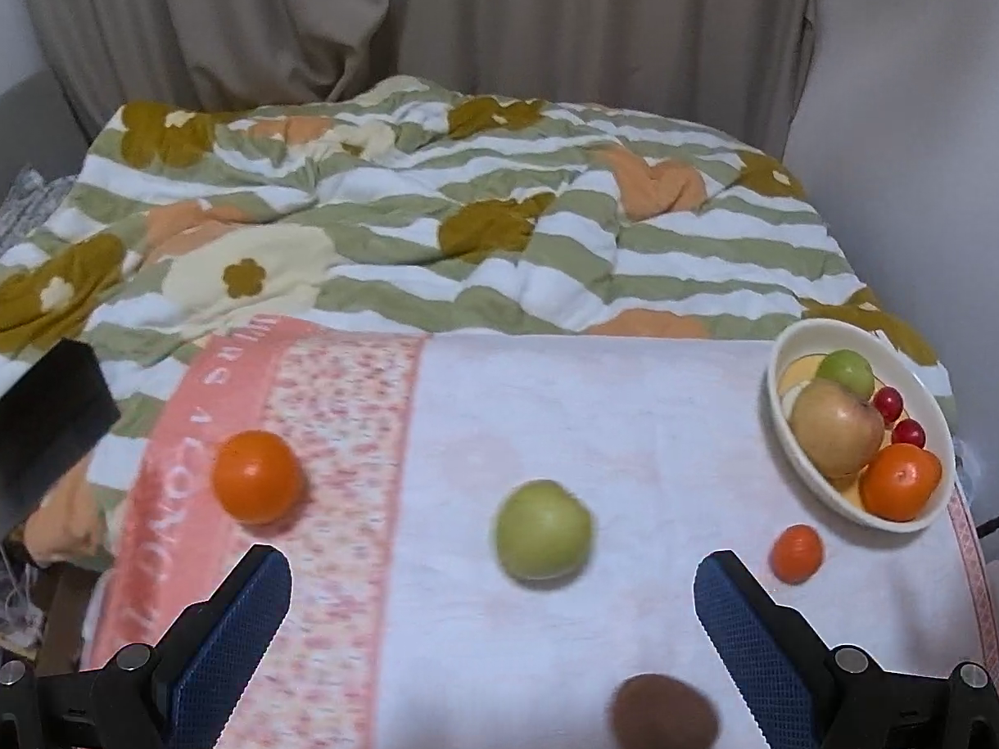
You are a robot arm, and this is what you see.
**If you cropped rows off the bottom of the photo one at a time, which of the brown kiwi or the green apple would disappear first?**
the brown kiwi

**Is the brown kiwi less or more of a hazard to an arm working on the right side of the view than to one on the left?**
more

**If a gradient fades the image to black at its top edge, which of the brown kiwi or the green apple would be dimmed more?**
the green apple

